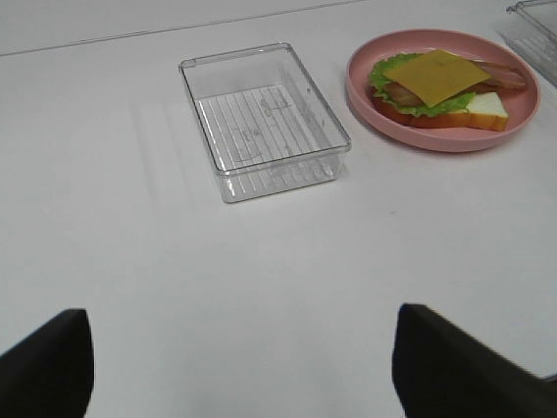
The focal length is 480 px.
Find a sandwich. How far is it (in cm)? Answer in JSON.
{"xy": [433, 89], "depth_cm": 52.4}
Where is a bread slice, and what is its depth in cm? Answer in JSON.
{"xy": [483, 114], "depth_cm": 51.6}
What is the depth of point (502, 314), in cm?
39.2
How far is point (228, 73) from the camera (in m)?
0.571
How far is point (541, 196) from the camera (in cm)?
47.3
